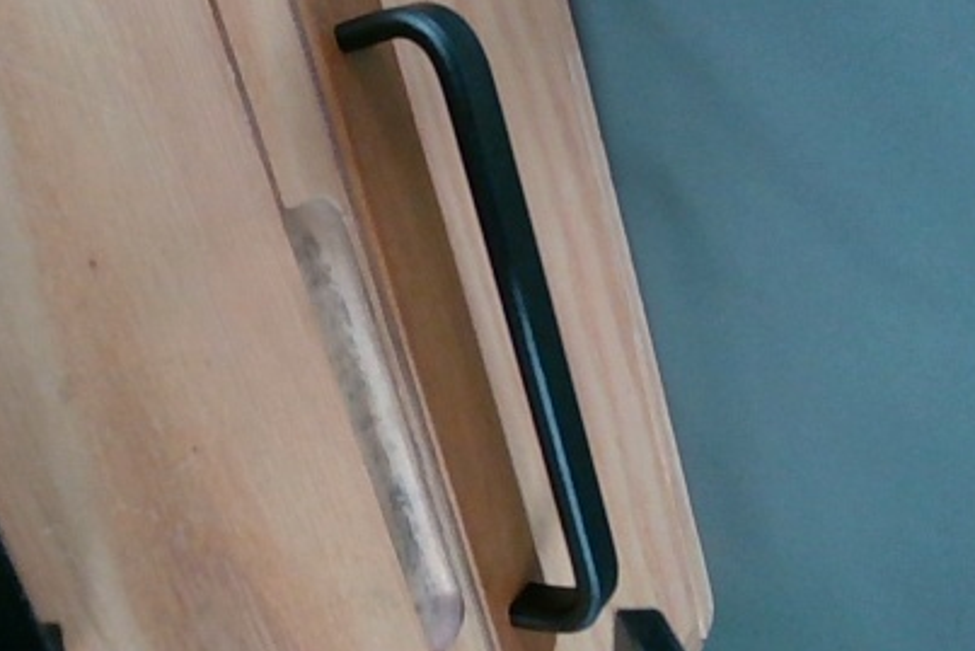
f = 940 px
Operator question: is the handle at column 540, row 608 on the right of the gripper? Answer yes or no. yes
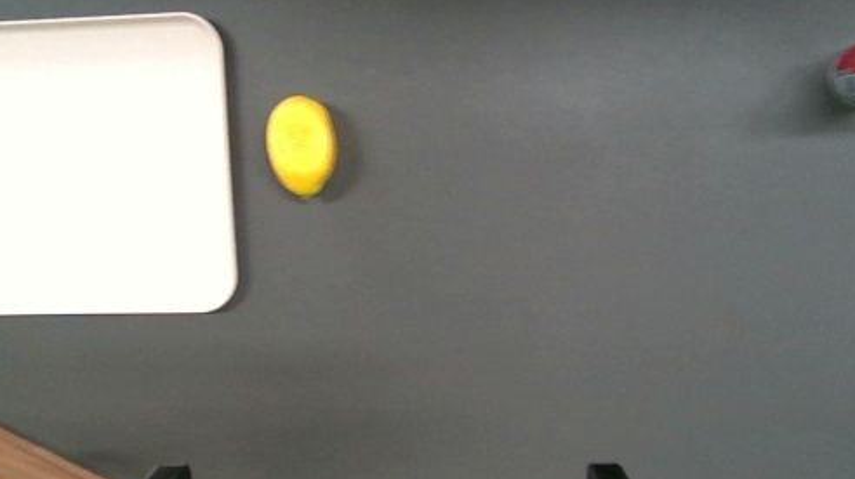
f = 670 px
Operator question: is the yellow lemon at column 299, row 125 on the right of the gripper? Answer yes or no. no
